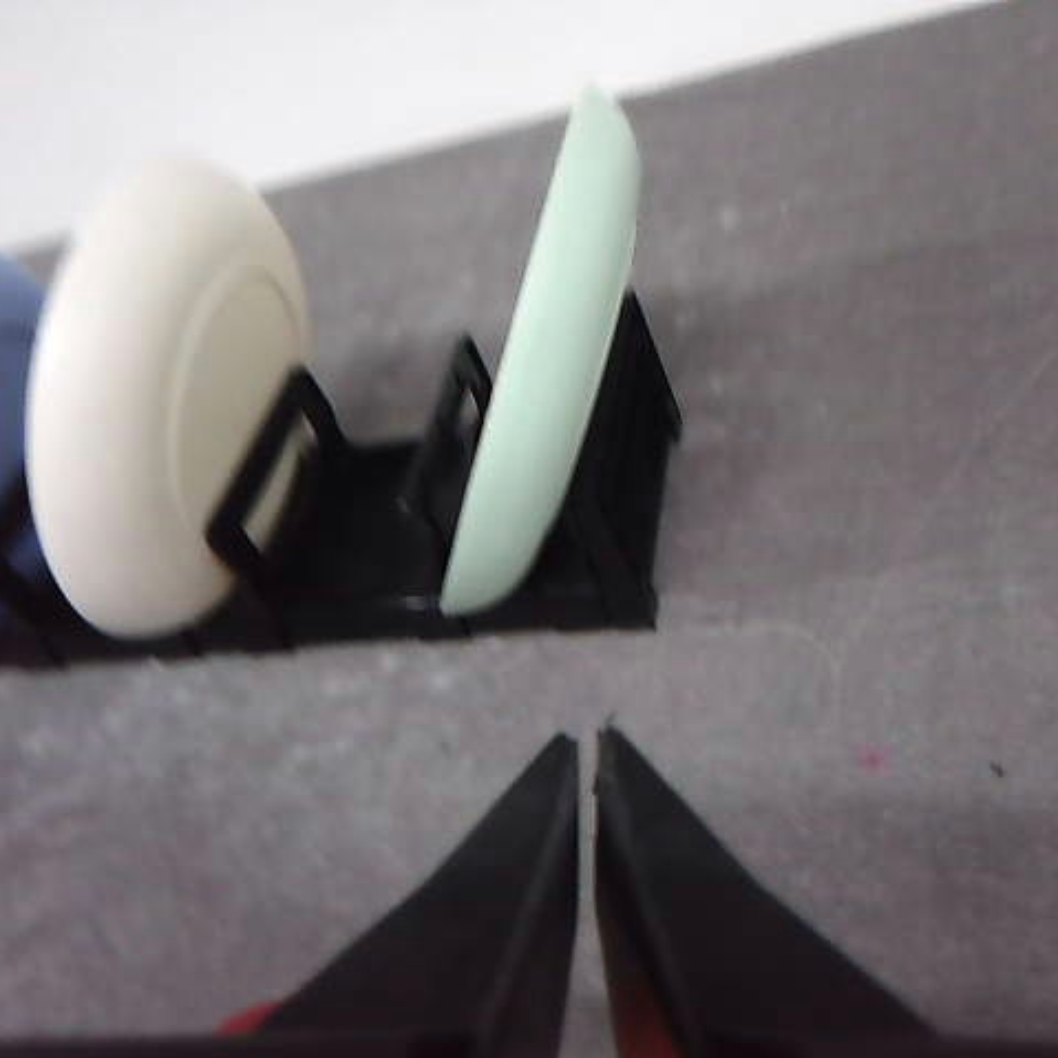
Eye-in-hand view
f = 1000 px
Which way must the white plate at column 175, row 330 move to reach the black rack at column 352, row 568, left or right?
right
Using the white plate at column 175, row 330 as the anchor, which vertical direction in the image is the black rack at column 352, row 568? Answer up or down.
down
